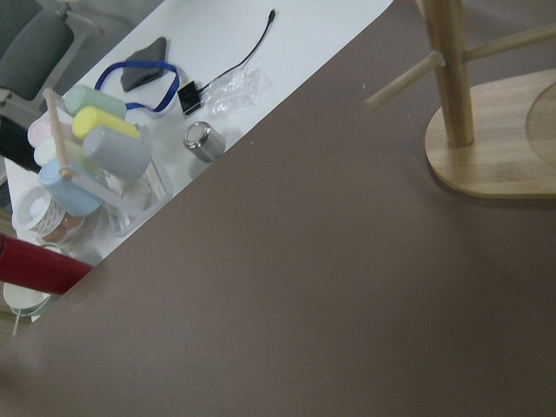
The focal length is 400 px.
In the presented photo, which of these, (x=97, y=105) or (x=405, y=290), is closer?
(x=405, y=290)

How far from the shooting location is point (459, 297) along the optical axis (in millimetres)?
353

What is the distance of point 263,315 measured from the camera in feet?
1.40

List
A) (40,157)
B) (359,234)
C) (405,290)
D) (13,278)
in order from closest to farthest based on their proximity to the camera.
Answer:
(405,290) < (359,234) < (13,278) < (40,157)

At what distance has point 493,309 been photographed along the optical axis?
337 mm

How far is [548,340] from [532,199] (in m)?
0.12

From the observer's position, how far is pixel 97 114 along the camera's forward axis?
25.44 inches

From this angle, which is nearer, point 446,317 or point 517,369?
point 517,369

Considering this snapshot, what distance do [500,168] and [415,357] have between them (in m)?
0.19

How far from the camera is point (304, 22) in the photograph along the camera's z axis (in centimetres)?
74.9

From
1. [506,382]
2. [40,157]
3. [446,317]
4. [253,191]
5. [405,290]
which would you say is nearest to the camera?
[506,382]

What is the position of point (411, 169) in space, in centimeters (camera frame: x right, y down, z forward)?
(13.9, -4.3, 42.3)

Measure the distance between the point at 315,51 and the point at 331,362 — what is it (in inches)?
20.87

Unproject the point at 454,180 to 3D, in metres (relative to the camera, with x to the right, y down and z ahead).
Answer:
(0.170, -0.030, 0.390)

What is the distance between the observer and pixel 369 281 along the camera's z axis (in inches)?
15.48

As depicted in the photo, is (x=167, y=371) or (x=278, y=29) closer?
(x=167, y=371)

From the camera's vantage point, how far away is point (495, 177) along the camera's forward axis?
374 mm

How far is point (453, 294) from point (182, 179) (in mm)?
507

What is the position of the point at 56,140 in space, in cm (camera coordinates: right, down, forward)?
(-34.2, -10.9, 62.0)

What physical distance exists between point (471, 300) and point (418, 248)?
0.06m

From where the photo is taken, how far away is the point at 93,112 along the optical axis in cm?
64.5

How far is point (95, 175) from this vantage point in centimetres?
65.1

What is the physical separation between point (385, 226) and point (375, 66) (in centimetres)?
21.7
